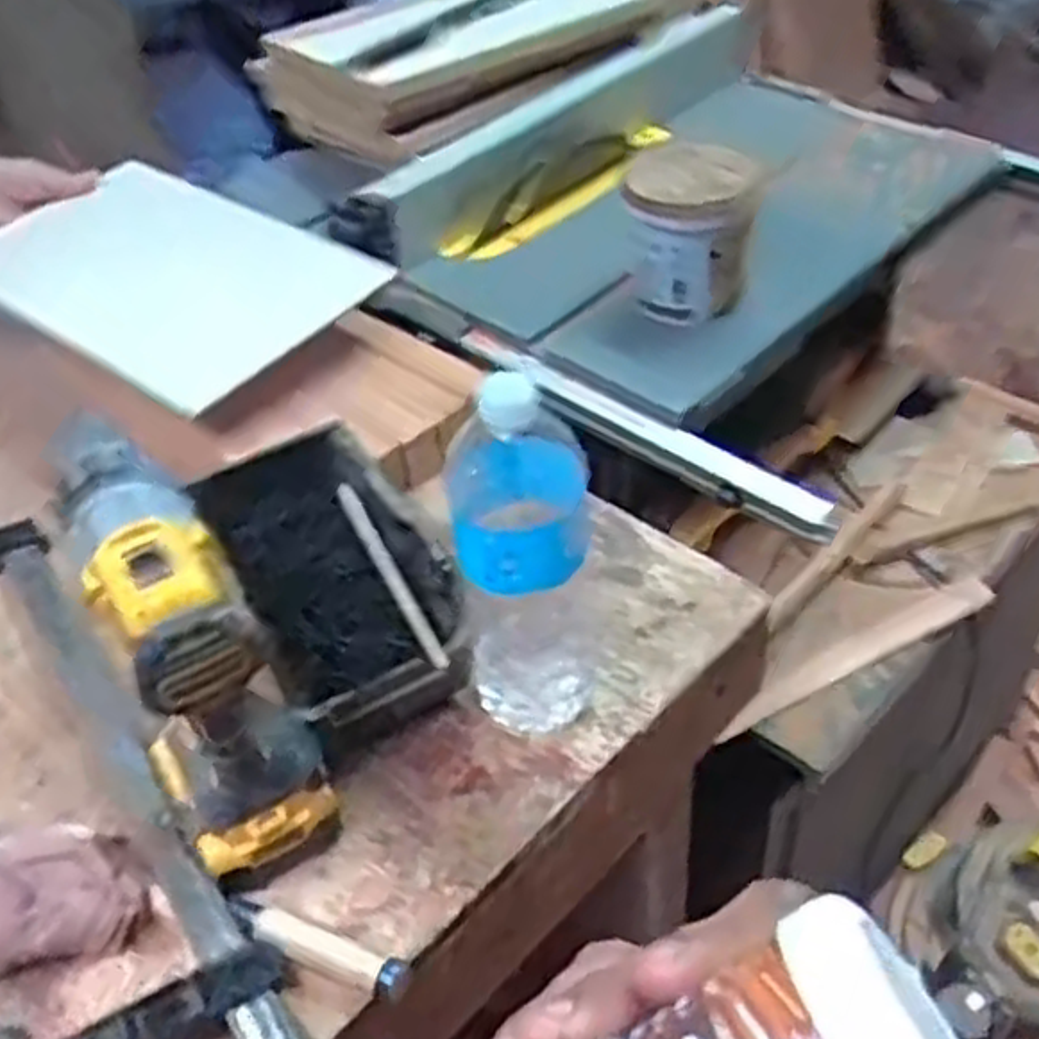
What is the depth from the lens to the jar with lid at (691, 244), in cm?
101.2
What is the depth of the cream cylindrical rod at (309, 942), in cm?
63.7
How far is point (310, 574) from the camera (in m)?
0.73
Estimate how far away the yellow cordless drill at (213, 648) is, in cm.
62.4
